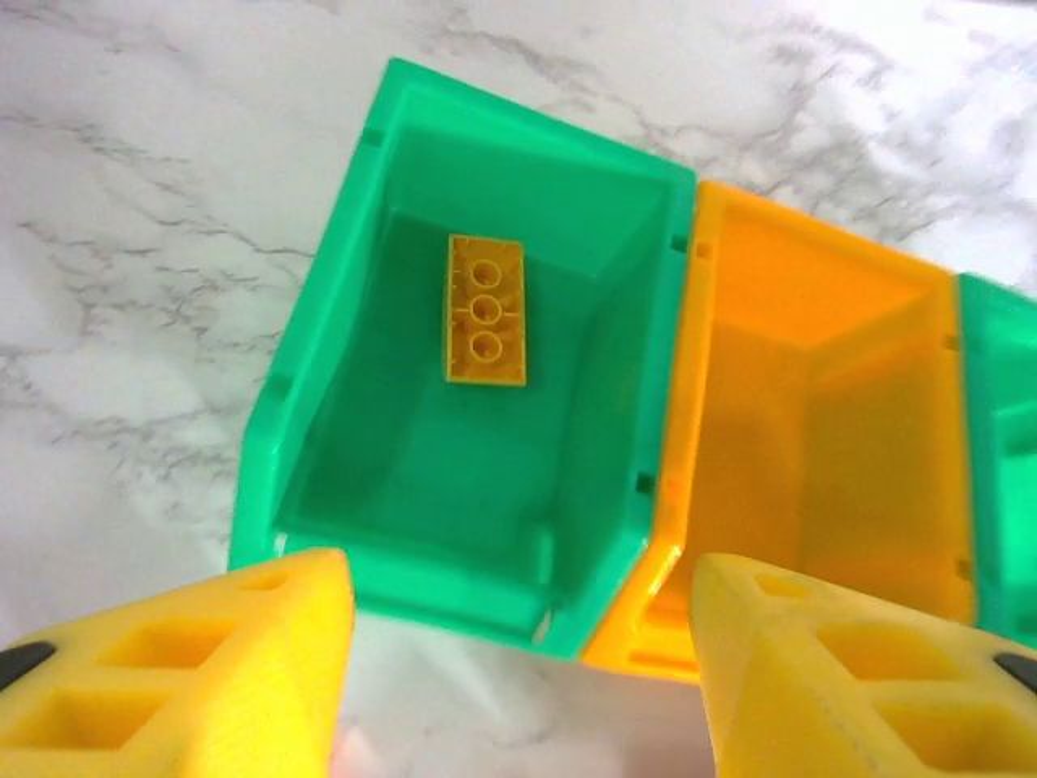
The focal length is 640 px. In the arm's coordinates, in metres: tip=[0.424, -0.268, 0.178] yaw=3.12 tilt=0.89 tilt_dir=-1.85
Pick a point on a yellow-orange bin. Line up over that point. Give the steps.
Yellow-orange bin: pixel (810, 422)
Where the gripper would land: (411, 593)
Gap right in the image ≈ 0.192 m
Gap up in the image ≈ 0.083 m
Image right, in the arm's axes = (cos(yaw), sin(yaw)) = (cos(3.12), sin(3.12)) = (-1.000, 0.022)
Image up, in the arm's axes = (-sin(yaw), cos(yaw)) = (-0.022, -1.000)
Move = gap right × image right + gap up × image up = 0.192 × (-1.000, 0.022) + 0.083 × (-0.022, -1.000) = (-0.194, -0.079) m
New position = tip + move = (0.424, -0.268) + (-0.194, -0.079) = (0.230, -0.347) m
Distance to move = √((-0.194)² + (-0.079)²) = 0.209 m
Lined up already (within 0.02 m)? 0.209 ≥ 0.02, so no
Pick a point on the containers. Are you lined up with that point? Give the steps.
Containers: pixel (673, 373)
Where the gripper would land: (411, 593)
Gap right in the image ≈ 0.075 m
Gap up in the image ≈ 0.071 m
Image right, in the arm's axes = (cos(yaw), sin(yaw)) = (cos(3.12), sin(3.12)) = (-1.000, 0.022)
Image up, in the arm's axes = (-sin(yaw), cos(yaw)) = (-0.022, -1.000)
Move = gap right × image right + gap up × image up = 0.075 × (-1.000, 0.022) + 0.071 × (-0.022, -1.000) = (-0.077, -0.069) m
New position = tip + move = (0.424, -0.268) + (-0.077, -0.069) = (0.347, -0.337) m
Distance to move = √((-0.077)² + (-0.069)²) = 0.103 m
Lined up (within 0.02 m)? 0.103 ≥ 0.02, so no
